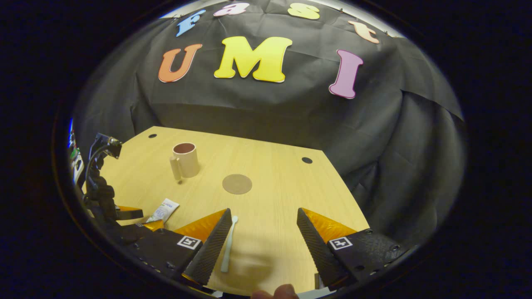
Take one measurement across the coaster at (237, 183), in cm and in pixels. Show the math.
Actual span ~ 9.3 cm
Edge pixels: (222, 184), (252, 184)
Apparent span = 252 - 222 = 30 px
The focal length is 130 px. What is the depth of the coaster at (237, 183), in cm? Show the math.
Distance from the camera = focal length * actual span / apparent span = 130 * 9.3 / 30 = 40.3 cm
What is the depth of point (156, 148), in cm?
45.9
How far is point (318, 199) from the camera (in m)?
0.38
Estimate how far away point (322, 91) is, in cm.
52.8
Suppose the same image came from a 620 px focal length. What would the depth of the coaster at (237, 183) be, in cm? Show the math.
Distance from the camera = focal length * actual span / apparent span = 620 * 9.3 / 30 = 192.2 cm
